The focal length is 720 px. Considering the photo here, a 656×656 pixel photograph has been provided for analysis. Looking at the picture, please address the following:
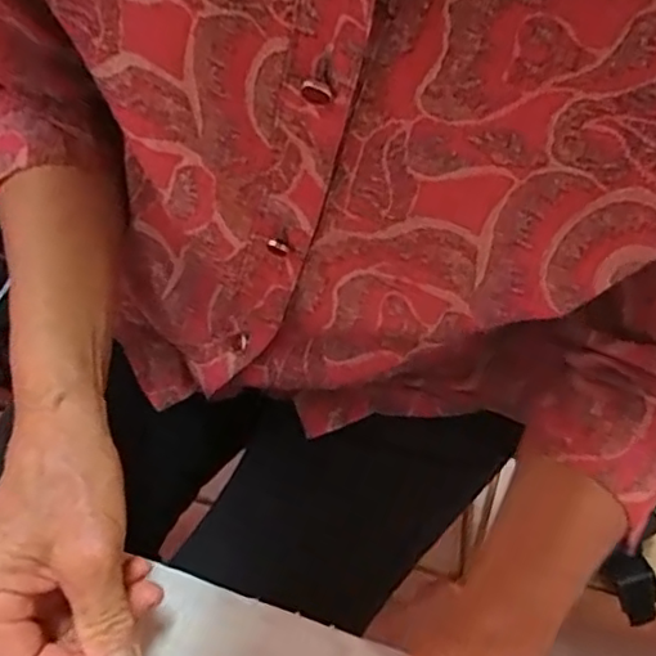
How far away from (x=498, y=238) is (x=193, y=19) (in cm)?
14.0

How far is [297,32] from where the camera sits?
25.8 cm

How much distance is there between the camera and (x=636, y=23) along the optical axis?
219 mm

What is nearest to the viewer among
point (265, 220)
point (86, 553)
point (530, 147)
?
point (530, 147)

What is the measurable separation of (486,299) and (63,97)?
0.240 m

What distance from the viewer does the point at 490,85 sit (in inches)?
10.18

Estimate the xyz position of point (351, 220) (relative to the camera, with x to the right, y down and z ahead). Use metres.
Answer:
(0.011, -0.046, 0.327)

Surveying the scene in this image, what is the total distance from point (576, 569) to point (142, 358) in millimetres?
305

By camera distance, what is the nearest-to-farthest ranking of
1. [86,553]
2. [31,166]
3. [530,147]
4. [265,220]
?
[530,147], [86,553], [265,220], [31,166]

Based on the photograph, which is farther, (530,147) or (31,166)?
(31,166)

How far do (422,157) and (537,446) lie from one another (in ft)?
0.524

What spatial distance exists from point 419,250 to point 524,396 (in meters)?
0.170

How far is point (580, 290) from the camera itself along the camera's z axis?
0.282 m

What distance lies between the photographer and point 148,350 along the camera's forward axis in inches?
19.09

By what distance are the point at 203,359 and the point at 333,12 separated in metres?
0.225

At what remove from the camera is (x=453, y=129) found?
0.276 metres

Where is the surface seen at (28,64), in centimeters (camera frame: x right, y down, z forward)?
(-14.3, -12.4, 37.2)

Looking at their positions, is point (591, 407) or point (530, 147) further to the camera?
point (591, 407)

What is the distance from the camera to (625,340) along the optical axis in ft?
1.122

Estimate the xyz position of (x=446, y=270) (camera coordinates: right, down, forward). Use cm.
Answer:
(5.2, -2.4, 31.8)

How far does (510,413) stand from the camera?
448 millimetres

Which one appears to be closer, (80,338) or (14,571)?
(14,571)

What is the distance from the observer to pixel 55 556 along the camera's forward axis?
0.296 meters
